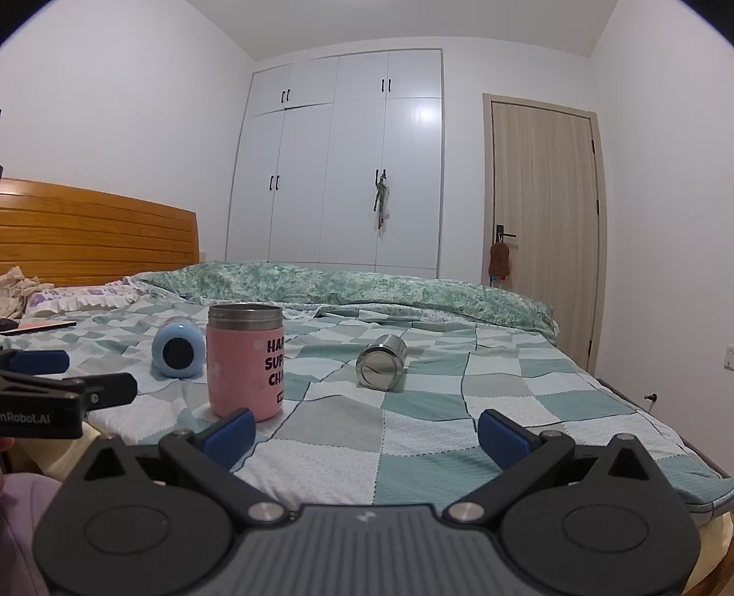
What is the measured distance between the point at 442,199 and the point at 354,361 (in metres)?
1.915

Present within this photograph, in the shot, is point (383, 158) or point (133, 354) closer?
point (133, 354)

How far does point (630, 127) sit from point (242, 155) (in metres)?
2.956

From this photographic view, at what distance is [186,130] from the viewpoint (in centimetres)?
187.5

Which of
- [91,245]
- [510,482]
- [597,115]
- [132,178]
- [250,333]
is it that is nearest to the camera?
[510,482]

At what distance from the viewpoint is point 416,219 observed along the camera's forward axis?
2239mm

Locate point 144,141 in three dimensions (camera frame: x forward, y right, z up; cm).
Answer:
(155.2, -142.1, 118.9)

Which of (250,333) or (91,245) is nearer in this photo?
(250,333)

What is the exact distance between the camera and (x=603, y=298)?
1.988 m

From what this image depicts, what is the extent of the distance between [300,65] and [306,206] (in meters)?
1.390

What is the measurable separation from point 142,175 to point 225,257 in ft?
3.549

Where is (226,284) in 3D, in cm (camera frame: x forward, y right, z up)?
(135.4, -61.2, 19.7)

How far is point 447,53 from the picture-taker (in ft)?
6.520

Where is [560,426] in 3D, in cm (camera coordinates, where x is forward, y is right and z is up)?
(30.5, 19.6, -9.9)

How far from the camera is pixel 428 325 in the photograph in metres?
1.035

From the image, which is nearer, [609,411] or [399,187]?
[609,411]

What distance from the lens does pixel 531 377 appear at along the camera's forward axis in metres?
0.498

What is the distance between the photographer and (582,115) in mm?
1816

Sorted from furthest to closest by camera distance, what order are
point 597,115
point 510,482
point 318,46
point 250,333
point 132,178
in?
point 318,46 → point 597,115 → point 132,178 → point 250,333 → point 510,482

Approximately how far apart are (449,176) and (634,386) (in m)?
1.819

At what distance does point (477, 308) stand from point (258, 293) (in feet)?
2.759

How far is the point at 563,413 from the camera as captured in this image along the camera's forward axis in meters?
0.335

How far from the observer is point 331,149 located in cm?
230.4
